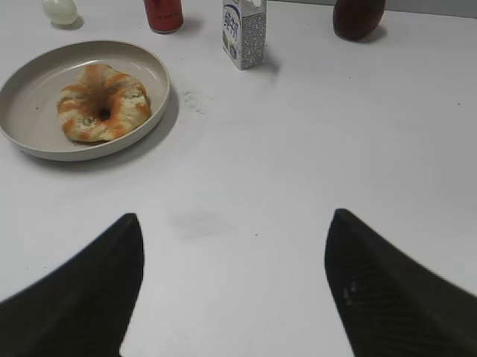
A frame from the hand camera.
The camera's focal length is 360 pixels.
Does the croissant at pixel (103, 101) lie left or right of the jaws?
Left.
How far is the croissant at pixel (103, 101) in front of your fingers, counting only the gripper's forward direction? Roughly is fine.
14 inches.
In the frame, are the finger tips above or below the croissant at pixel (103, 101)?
Below.
